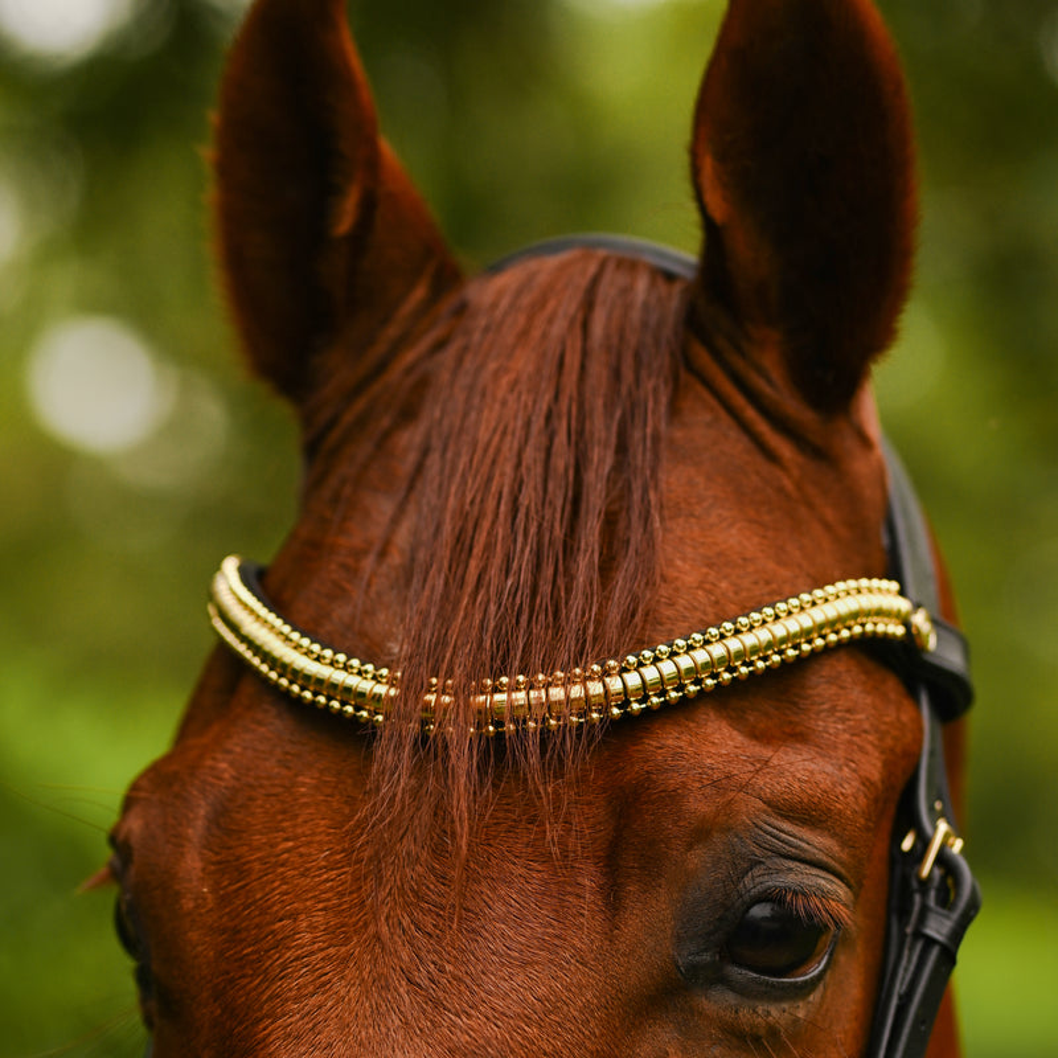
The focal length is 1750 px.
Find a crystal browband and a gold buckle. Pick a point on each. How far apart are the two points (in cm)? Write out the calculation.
Crystal browband: pixel (569, 688), depth ≈ 57.5 cm
Gold buckle: pixel (934, 845), depth ≈ 64.7 cm
Gap across the image ≈ 15.1 cm
Depth gap = 64.7 - 57.5 = 7.2 cm
Total distance = sqrt(gap across the image^2 + depth gap^2) = sqrt(15.1^2 + 7.2^2) = 16.7 cm
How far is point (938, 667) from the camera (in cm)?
67.6
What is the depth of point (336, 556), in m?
0.65
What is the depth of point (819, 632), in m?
0.62
